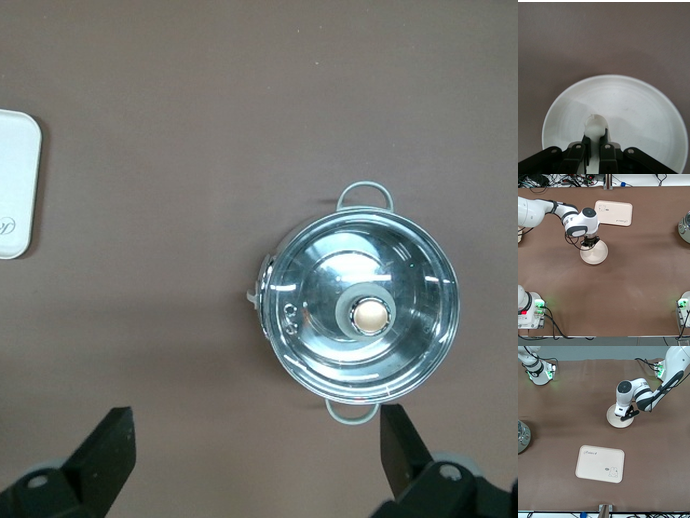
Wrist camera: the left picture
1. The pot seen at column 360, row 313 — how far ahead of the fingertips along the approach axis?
299 mm
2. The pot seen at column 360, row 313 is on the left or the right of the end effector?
right
